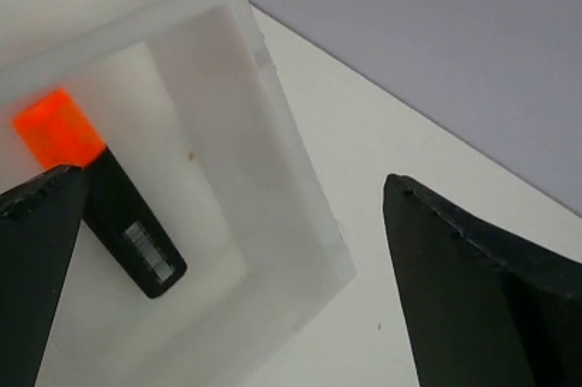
The TCP must translate sideways to align with the translucent tray near (283, 130), by 2 cm right.
Looking down the gripper's axis, the fingertips are behind the translucent tray near (283, 130) by 6 cm.
